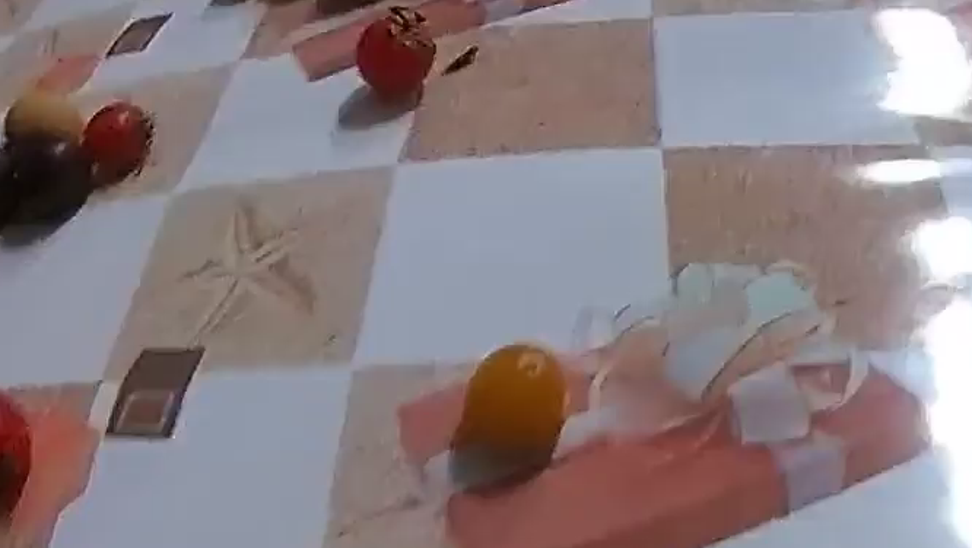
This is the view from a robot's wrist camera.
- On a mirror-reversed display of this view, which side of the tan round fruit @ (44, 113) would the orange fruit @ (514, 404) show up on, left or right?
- left
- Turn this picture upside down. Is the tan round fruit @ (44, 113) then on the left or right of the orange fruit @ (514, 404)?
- right
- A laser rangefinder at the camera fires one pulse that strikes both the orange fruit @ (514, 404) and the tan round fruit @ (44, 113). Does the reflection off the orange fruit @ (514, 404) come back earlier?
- yes
